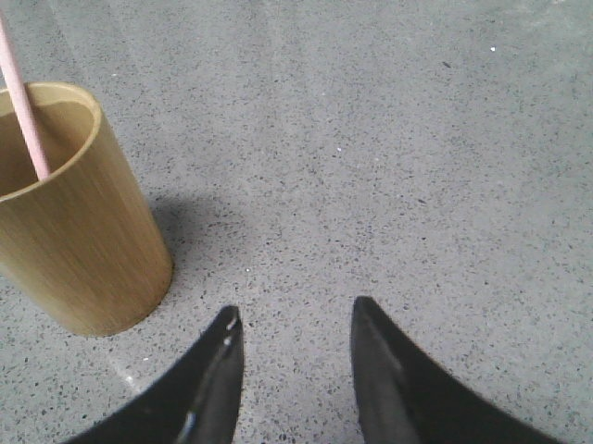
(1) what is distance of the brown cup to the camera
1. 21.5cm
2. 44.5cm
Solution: 1
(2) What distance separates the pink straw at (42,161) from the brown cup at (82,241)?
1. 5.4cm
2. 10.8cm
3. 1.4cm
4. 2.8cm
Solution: 1
